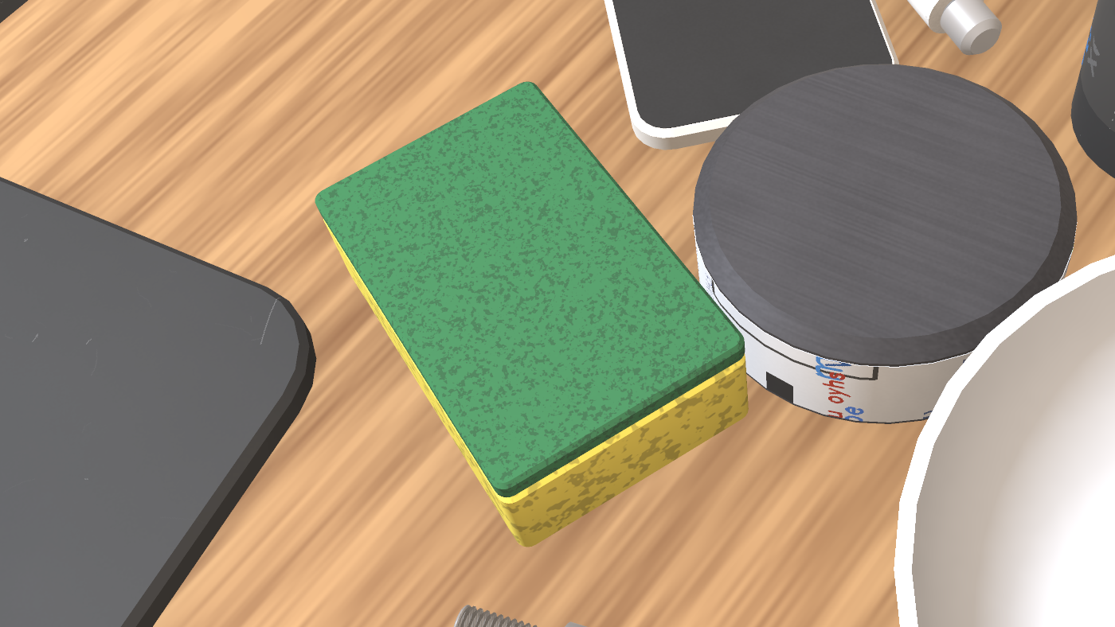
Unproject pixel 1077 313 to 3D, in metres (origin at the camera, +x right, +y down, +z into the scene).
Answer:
(0.104, 0.000, 0.268)

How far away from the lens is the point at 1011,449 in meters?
0.275

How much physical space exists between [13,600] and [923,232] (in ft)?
0.728

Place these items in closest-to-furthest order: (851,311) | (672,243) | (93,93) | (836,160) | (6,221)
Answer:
(851,311)
(836,160)
(672,243)
(6,221)
(93,93)

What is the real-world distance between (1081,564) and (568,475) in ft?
0.357

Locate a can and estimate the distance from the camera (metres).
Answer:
[878,233], 0.298 metres

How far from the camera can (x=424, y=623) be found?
0.990 feet

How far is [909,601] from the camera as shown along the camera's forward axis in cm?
23.3

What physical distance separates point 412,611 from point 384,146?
0.138 m

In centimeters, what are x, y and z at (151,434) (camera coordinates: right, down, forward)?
(-9.9, 3.0, 32.7)

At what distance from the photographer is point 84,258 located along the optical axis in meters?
0.361

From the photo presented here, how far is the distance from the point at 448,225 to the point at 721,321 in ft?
0.230

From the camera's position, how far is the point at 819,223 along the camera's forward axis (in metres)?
0.301

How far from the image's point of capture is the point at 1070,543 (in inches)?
11.06

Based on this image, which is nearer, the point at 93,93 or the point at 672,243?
the point at 672,243

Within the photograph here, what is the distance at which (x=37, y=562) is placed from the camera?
0.313m

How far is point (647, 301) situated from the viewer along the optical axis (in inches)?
11.75

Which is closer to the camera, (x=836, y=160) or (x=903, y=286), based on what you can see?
(x=903, y=286)
